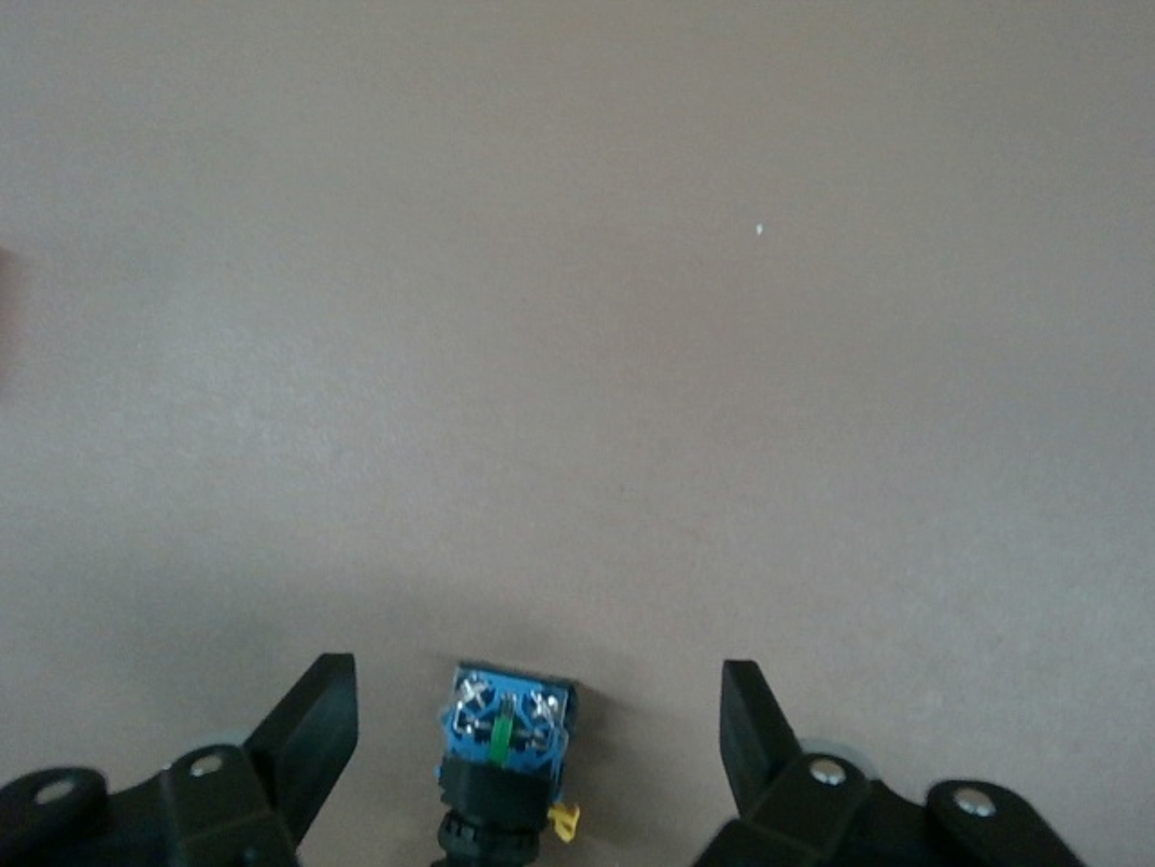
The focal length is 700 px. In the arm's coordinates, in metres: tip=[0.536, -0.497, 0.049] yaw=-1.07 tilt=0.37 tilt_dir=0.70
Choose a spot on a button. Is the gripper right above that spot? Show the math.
Button: pixel (508, 745)
Going straight down, the gripper lands at: (554, 695)
Offset right in the image ≈ -0.012 m
Offset up in the image ≈ -0.012 m
Image right, in the arm's axes = (cos(yaw), sin(yaw)) = (cos(-1.07), sin(-1.07)) = (0.480, -0.877)
Image up, in the arm's axes = (-sin(yaw), cos(yaw)) = (0.877, 0.480)
Move = offset right · image right + offset up · image up = -0.012 · (0.480, -0.877) + (-0.012) · (0.877, 0.480) = (-0.016, 0.005) m
Target = tip + move = (0.536, -0.497) + (-0.016, 0.005) = (0.520, -0.492) m
Length of the move = √((-0.016)² + 0.005²) = 0.017 m
Lined up (within 0.02 m)? 0.017 < 0.02, so yes
